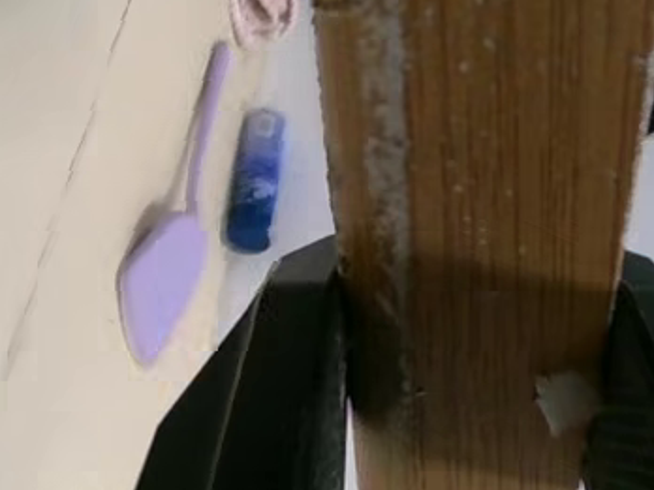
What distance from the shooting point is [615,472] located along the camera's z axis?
0.074 meters

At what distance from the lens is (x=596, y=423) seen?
8.1cm

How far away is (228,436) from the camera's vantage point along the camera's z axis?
6.3 cm

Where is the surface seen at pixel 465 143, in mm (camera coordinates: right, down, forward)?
(12, -9, 64)

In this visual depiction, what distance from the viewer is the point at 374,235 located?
0.231 feet

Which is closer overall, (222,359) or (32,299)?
(222,359)

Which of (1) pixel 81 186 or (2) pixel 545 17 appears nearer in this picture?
(2) pixel 545 17

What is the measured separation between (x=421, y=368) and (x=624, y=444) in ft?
0.070

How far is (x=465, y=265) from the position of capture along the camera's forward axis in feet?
0.231

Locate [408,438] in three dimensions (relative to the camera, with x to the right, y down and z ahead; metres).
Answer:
(0.010, 0.022, 0.087)

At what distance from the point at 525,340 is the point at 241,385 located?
0.095 ft

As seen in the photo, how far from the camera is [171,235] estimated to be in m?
0.423

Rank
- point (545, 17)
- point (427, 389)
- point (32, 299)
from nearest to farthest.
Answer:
point (545, 17)
point (427, 389)
point (32, 299)

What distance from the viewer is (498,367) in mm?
77

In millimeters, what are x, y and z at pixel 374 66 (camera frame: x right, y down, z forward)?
(4, -15, 62)

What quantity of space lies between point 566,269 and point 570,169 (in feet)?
0.034

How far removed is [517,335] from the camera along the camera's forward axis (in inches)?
2.93

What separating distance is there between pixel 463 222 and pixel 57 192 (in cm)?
27.5

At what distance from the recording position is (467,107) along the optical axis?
0.063m

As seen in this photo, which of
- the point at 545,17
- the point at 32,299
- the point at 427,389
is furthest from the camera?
the point at 32,299

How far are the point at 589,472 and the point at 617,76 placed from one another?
50mm

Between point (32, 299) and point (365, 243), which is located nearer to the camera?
point (365, 243)

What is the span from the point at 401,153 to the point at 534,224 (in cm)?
1.4
